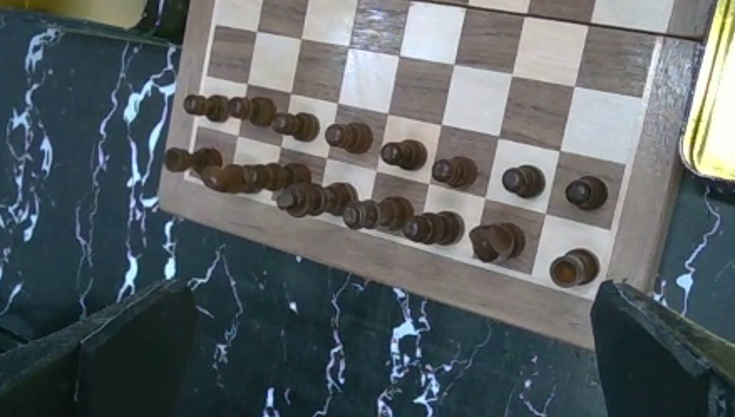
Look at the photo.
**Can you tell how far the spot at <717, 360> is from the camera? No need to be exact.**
0.09 metres

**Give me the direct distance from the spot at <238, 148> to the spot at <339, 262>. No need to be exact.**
0.09 metres

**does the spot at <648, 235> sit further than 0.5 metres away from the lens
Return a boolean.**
false

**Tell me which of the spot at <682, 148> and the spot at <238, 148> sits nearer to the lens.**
the spot at <682, 148>

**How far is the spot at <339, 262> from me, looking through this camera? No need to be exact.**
0.39 metres

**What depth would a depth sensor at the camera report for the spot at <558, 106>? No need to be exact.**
0.33 metres

